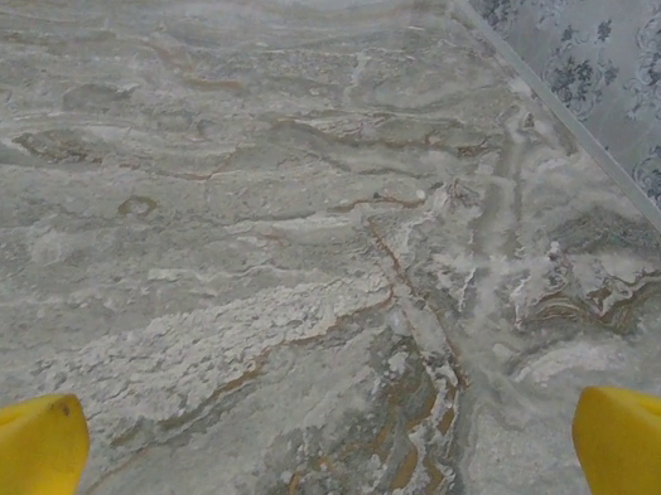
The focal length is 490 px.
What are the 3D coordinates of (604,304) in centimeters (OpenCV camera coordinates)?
(11.3, 2.3, 20.4)

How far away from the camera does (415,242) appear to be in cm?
21.0

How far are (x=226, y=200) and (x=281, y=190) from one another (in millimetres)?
25

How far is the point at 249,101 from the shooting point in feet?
0.830

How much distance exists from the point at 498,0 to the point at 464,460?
1.363ft

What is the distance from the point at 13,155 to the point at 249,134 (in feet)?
0.337

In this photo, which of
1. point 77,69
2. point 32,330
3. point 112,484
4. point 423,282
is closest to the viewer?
point 112,484

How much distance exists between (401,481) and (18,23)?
30.2 cm

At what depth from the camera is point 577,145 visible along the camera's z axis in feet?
0.885

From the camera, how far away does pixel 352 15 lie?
0.325 meters

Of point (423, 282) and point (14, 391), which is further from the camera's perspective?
point (423, 282)

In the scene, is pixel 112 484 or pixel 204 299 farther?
pixel 204 299

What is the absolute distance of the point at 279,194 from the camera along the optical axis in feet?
0.708

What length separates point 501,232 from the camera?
0.725 ft

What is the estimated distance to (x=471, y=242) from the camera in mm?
215

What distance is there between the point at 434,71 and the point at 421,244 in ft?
0.457

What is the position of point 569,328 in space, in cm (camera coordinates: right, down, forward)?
(9.4, 3.2, 19.4)

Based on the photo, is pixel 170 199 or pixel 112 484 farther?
pixel 170 199

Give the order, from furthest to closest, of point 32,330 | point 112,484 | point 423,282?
1. point 423,282
2. point 32,330
3. point 112,484

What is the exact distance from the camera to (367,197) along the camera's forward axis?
0.222 m

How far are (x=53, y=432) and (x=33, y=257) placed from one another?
0.116m

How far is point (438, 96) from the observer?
0.279 metres

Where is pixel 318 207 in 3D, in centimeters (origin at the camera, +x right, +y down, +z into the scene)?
(-0.5, -1.8, 21.4)
